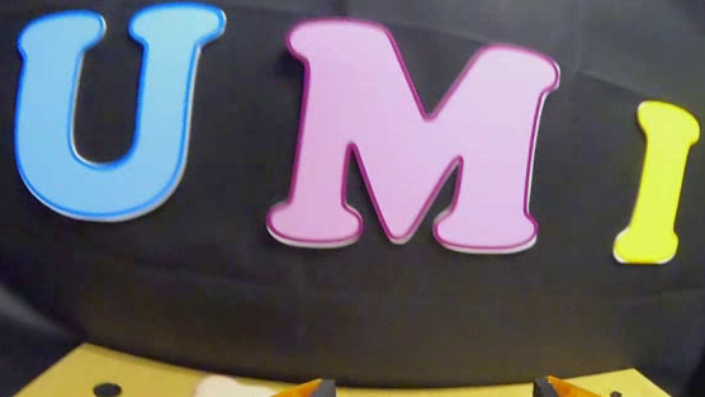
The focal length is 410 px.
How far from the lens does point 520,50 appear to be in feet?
1.568

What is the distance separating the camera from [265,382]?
24.81 inches

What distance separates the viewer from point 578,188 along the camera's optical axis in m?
0.516

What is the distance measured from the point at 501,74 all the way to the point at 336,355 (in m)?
0.515

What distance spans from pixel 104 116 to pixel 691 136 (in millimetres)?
898

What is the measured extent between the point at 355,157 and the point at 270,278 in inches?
8.23

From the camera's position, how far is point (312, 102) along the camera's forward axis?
0.476 m

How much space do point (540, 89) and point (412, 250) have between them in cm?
29.7

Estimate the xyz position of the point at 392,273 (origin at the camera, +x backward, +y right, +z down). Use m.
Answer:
(-0.533, 0.050, 0.112)

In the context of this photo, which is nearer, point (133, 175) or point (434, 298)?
point (133, 175)

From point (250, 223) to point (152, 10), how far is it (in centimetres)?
35.0

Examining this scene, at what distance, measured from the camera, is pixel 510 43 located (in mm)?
479

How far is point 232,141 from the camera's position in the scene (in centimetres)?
48.1

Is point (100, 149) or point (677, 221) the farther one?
point (677, 221)

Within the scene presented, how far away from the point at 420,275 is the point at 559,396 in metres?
0.427

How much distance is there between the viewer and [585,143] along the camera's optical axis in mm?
505

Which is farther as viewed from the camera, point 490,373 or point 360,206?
point 490,373

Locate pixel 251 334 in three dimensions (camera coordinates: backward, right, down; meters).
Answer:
(-0.570, -0.158, 0.223)

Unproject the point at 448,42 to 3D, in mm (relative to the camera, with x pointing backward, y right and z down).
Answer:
(-476, 112, -225)

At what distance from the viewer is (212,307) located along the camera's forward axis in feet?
1.794

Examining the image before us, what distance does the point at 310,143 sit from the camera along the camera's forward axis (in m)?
0.485
